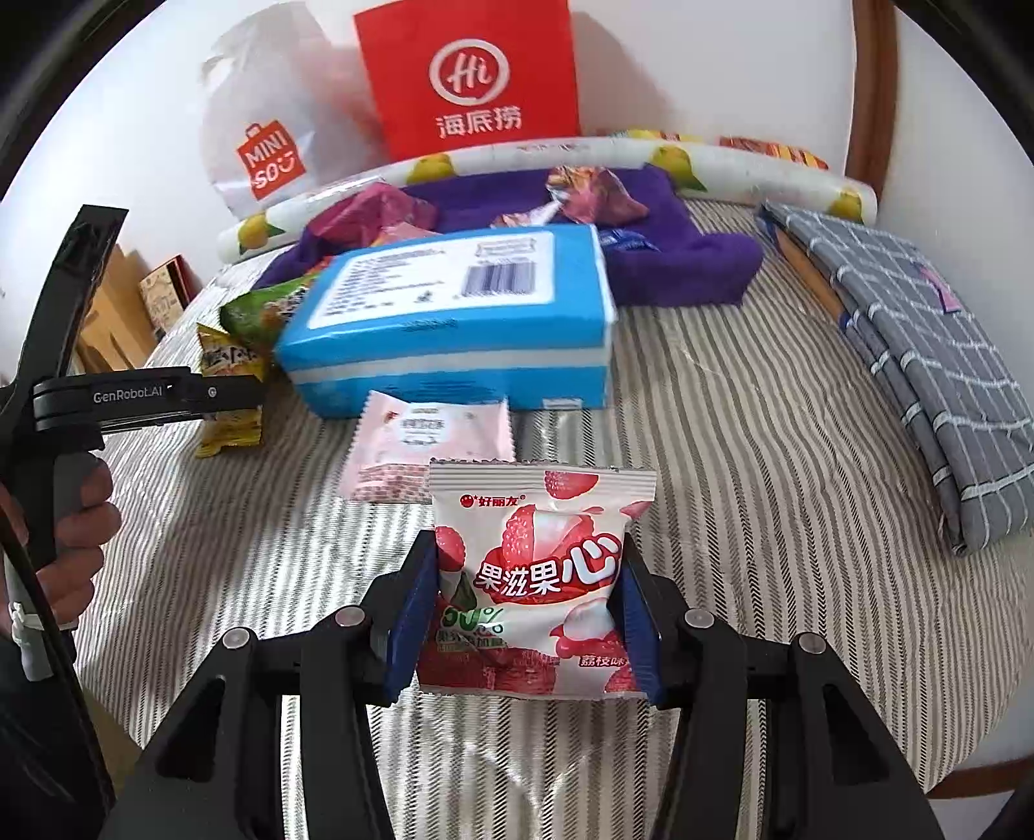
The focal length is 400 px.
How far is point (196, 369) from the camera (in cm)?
26.7
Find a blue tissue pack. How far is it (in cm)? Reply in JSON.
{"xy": [452, 322], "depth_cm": 15.0}
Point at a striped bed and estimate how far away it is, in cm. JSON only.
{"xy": [742, 452], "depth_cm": 16.5}
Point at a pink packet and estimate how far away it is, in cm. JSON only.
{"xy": [426, 445], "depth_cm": 16.2}
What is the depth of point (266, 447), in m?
0.20
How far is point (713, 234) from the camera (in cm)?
20.6
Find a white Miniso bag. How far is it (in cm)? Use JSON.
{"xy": [271, 154], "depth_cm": 31.7}
